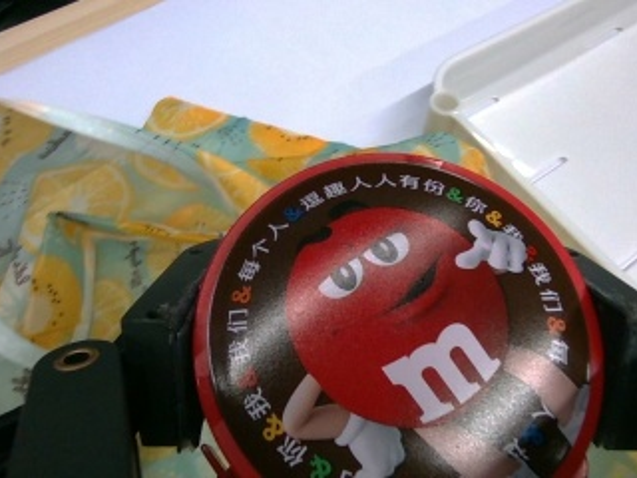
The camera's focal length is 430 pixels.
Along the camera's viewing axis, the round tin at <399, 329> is 0.070 m out.
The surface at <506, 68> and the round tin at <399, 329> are 0.249 m apart.
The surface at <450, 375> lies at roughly 0.068 m from the camera.
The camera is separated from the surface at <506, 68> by 0.262 m.
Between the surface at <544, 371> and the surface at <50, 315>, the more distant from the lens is the surface at <50, 315>.
